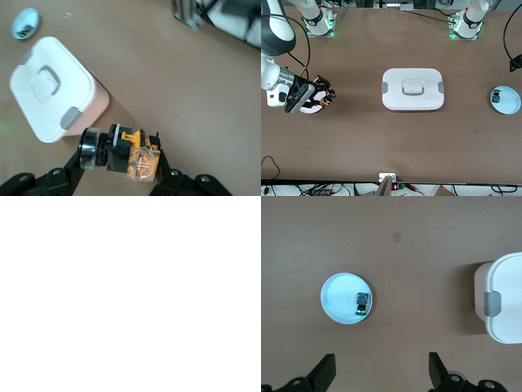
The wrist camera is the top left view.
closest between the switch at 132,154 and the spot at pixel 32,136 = switch at 132,154
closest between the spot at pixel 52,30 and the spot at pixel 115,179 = spot at pixel 115,179
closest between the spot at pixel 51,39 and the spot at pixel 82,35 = spot at pixel 51,39
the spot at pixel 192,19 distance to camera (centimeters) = 50.5
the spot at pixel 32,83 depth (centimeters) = 50.0
